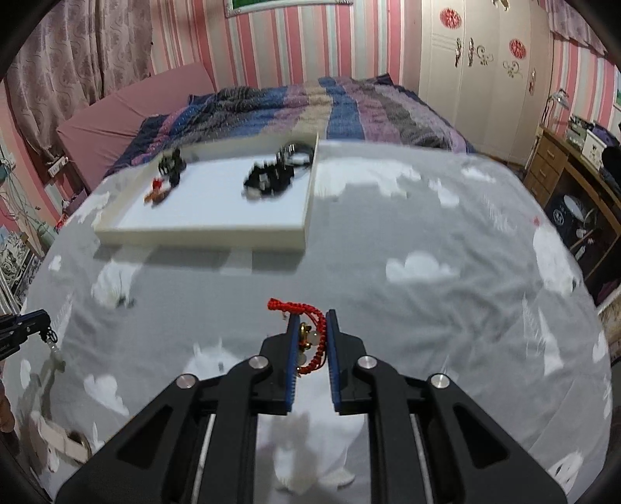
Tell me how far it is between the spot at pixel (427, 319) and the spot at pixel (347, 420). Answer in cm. The spot at pixel (347, 420) lies at a distance from the spot at pixel (427, 319) of about 11.0 cm.
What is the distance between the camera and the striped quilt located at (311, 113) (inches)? The striped quilt located at (311, 113) lies at roughly 46.8 in from the camera.
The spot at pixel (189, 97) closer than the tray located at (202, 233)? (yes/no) no
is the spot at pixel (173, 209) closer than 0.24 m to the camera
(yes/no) no
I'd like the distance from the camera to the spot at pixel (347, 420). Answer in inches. The spot at pixel (347, 420) lies at roughly 5.6 in from the camera.
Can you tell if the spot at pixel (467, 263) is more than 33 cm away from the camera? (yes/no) no
